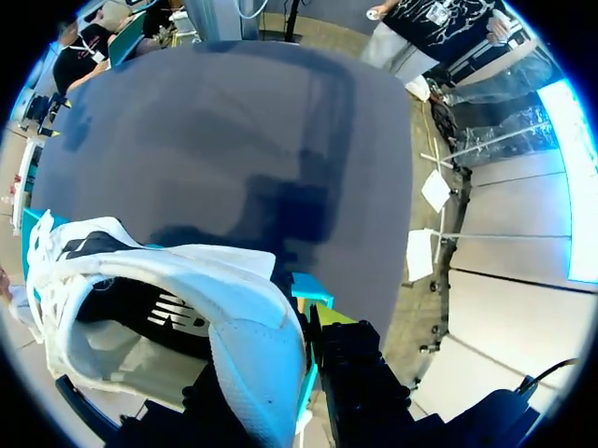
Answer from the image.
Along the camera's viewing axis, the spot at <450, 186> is 1374 mm out.
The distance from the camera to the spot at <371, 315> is 419 mm.
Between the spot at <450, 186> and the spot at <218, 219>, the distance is 1889 mm.
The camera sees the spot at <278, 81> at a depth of 399 mm.
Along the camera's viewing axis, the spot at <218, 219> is 377 mm out.
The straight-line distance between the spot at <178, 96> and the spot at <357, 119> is 471 mm.
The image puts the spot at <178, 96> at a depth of 362 mm.
